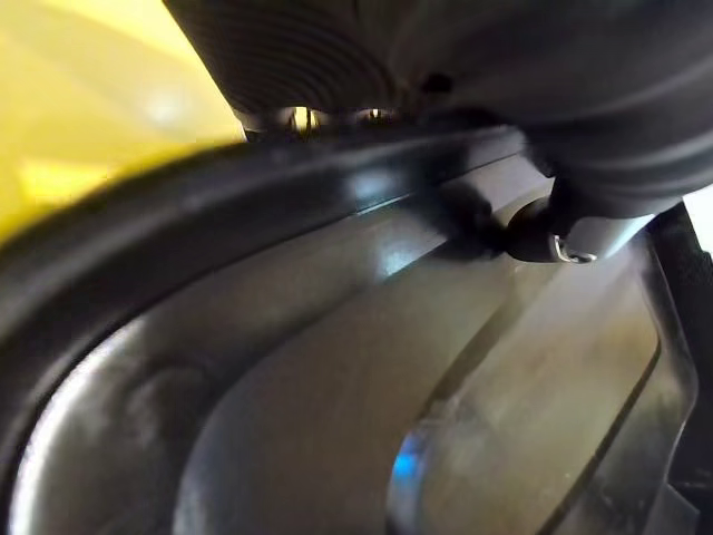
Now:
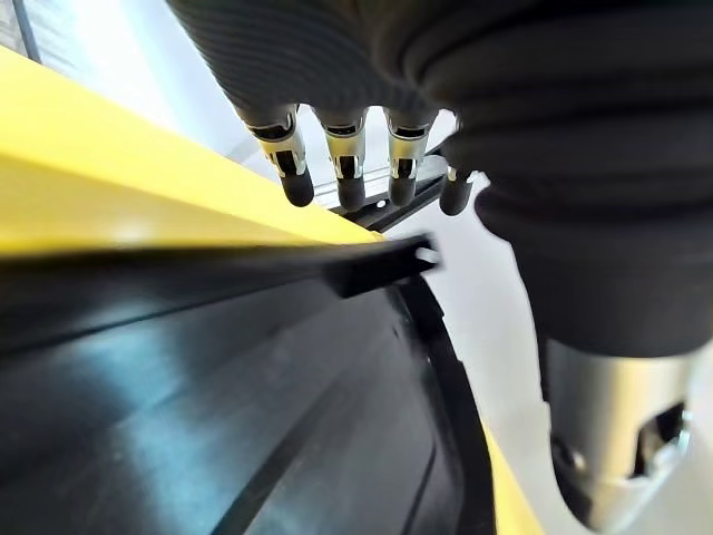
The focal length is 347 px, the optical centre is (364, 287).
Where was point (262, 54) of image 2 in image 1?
on the gripper
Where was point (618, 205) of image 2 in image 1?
on the gripper
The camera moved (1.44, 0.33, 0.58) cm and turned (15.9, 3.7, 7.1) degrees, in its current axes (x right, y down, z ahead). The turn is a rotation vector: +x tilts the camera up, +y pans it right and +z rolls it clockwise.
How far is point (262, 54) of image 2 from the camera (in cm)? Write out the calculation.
Match in image 1: it moves with the camera, so can't triangulate
Depth ≈ 7.7 cm
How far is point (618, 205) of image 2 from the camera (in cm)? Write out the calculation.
Match in image 1: it moves with the camera, so can't triangulate
Depth ≈ 5.4 cm
